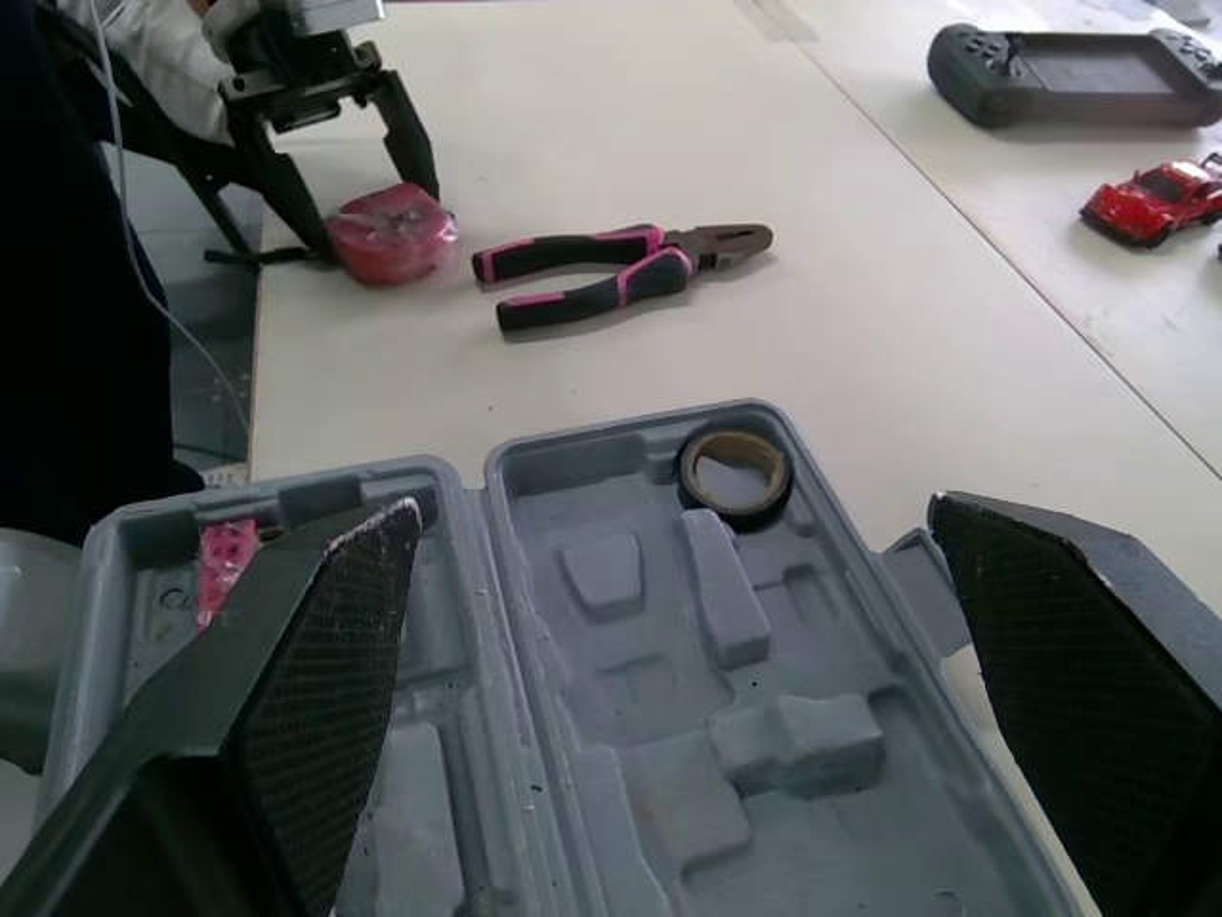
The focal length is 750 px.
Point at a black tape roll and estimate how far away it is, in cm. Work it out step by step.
Pixel: (732, 447)
Edge pixels: (680, 451), (786, 500)
Span in pixels = √((786 - 680)² + (500 - 451)²) = 117 px
Actual span ≈ 4.3 cm
Depth = focal length · actual span / span in pixels = 750 · 4.3 / 117 = 27.6 cm
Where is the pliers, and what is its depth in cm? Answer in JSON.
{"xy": [663, 258], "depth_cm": 36.2}
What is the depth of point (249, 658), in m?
0.061
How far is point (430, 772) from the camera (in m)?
0.205
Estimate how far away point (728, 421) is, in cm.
29.6
